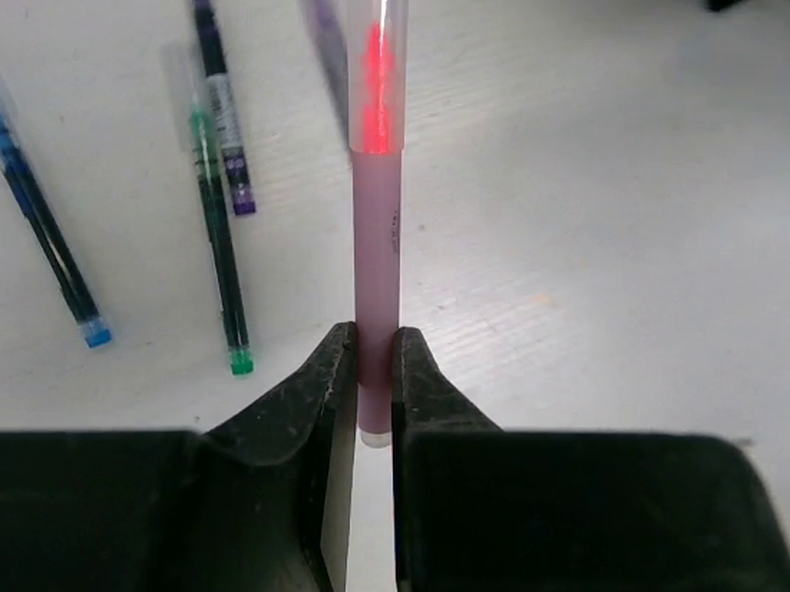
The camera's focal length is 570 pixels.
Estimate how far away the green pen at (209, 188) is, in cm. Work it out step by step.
Actual span ≈ 14.1 cm
Edge pixels: (179, 44), (249, 371)
Apparent span = √((249 - 179)² + (371 - 44)²) = 334 px
Distance from the camera = focal length · actual span / apparent span = 570 · 14.1 / 334 = 24.1 cm
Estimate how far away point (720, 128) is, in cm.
28.8
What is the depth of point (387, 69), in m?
0.123
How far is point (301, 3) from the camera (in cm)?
24.3
